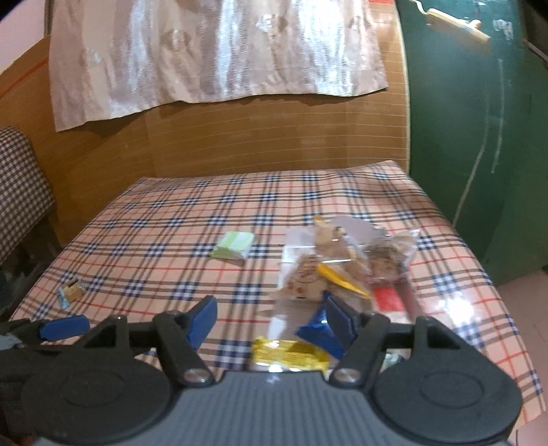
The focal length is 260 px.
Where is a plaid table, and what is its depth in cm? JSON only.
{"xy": [171, 274], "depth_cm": 40.0}
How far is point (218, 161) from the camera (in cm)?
90.6
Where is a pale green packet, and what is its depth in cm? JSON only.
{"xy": [235, 244], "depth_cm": 42.1}
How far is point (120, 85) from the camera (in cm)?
67.6
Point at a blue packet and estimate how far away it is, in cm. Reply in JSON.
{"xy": [319, 331], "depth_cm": 23.8}
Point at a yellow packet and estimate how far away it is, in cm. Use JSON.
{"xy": [288, 353], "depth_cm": 24.4}
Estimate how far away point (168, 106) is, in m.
0.788
